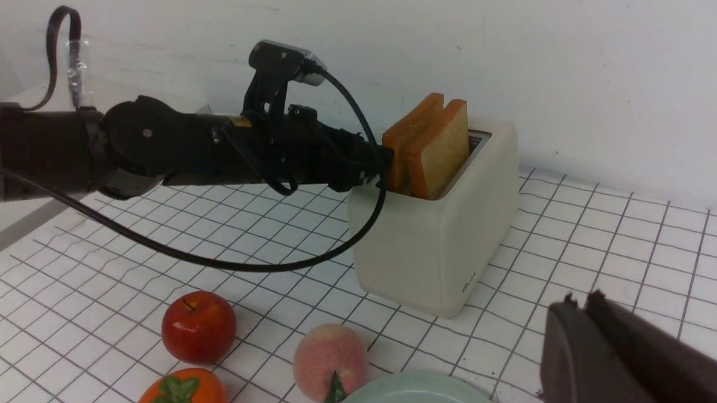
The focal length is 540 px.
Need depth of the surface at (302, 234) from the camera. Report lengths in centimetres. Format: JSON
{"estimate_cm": 81.4}

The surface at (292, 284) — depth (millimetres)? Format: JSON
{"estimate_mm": 729}

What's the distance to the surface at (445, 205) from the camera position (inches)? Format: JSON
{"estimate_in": 20.8}

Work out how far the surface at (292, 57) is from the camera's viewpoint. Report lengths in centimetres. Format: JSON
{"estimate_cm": 46.1}

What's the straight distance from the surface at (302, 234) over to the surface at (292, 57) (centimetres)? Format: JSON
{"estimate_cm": 39.3}

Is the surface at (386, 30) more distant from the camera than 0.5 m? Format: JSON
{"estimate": true}

